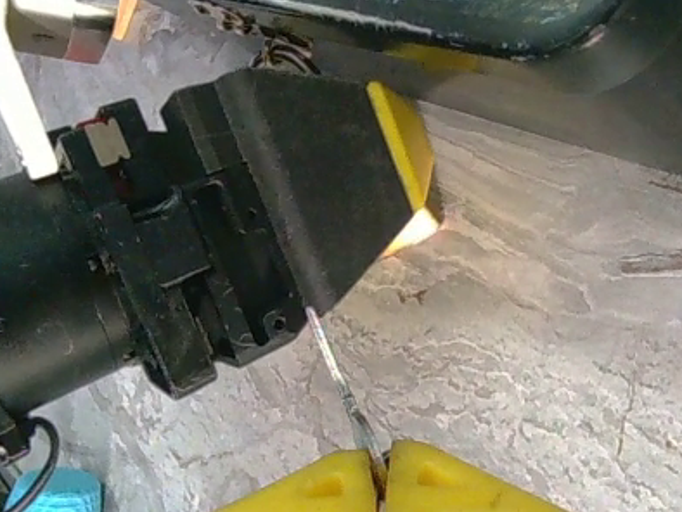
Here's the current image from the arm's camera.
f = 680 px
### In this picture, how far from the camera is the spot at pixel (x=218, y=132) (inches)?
6.0 in

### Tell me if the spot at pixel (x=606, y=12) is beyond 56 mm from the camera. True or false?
true

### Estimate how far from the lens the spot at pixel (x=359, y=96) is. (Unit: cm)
16.4 cm

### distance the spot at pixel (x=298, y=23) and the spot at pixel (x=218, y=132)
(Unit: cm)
3.1 cm

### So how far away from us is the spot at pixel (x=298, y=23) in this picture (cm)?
14.0 cm

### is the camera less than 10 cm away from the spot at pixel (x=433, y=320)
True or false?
false

